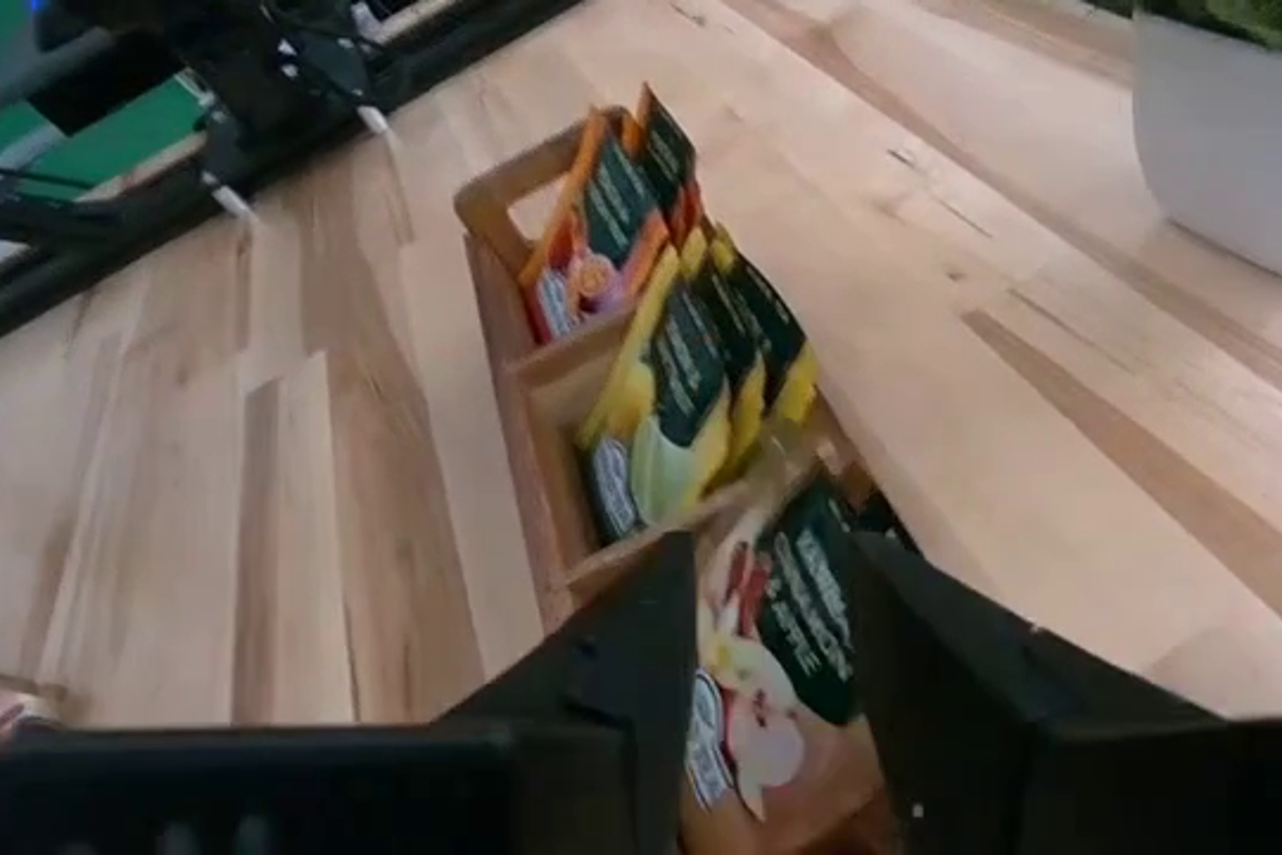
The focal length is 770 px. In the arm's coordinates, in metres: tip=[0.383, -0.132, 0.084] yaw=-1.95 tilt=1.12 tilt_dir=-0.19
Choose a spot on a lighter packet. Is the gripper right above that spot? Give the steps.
Lighter packet: pixel (772, 640)
Spot straight below the gripper: (903, 760)
Gap right in the picture: about -0.014 m
Gap up in the picture: about 0.008 m
Picture right, in the arm's axes = (cos(yaw), sin(yaw)) = (cos(-1.95), sin(-1.95)) = (-0.370, -0.929)
Picture up, in the arm's axes = (-sin(yaw), cos(yaw)) = (0.929, -0.370)
Move = gap right * picture right + gap up * picture up = -0.014 * (-0.370, -0.929) + 0.008 * (0.929, -0.370) = (0.013, 0.010) m
New position = tip + move = (0.383, -0.132) + (0.013, 0.010) = (0.396, -0.122) m
Length of the move = sqrt(0.013^2 + 0.010^2) = 0.016 m
Lined up (within 0.02 m)? 0.016 < 0.02, so yes
